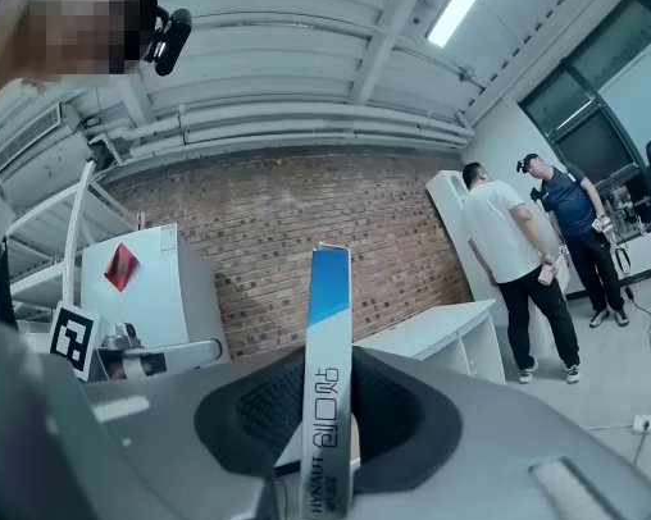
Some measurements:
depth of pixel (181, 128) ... 1.14m.
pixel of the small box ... (329, 357)
